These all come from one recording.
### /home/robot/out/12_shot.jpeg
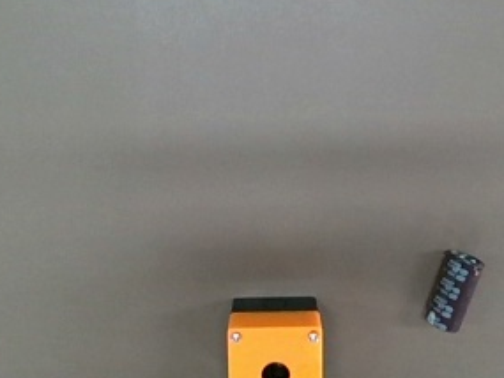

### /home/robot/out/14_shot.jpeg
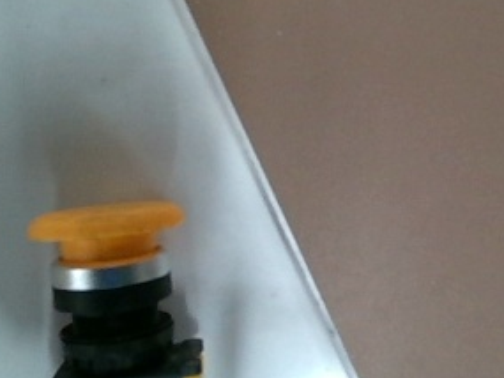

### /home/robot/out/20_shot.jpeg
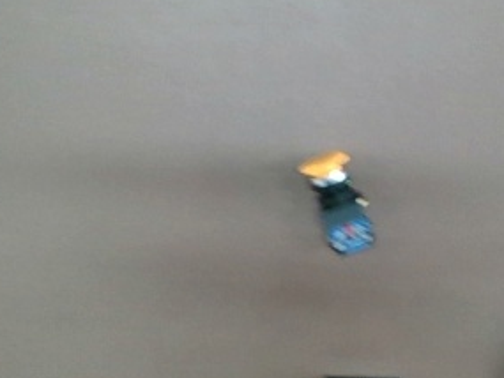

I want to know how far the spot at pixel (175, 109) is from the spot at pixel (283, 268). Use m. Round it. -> 0.16 meters
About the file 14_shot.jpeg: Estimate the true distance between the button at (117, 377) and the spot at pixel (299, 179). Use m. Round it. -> Straight line: 0.25 meters.
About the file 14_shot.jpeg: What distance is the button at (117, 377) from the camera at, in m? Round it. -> Close to 0.17 meters.
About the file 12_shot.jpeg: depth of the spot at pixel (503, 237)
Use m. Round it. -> Maybe 0.56 meters.
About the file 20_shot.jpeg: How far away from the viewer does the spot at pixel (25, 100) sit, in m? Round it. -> Approximately 0.57 meters.
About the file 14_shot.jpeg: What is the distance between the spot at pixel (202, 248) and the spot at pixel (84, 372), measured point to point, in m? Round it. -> They're about 0.05 meters apart.
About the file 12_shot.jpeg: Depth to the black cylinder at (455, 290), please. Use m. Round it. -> Estimated at 0.55 meters.
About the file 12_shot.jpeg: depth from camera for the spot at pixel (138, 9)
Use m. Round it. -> About 0.53 meters from the camera.
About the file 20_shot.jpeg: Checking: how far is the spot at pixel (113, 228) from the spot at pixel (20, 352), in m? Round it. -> Somewhere around 0.14 meters.
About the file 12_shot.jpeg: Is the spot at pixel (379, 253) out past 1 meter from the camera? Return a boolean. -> false
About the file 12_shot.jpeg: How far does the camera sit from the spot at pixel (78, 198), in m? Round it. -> Approximately 0.56 meters.
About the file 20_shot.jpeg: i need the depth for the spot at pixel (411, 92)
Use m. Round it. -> Somewhere near 0.56 meters.
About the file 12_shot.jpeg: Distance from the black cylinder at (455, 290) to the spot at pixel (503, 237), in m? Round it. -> They're about 0.06 meters apart.
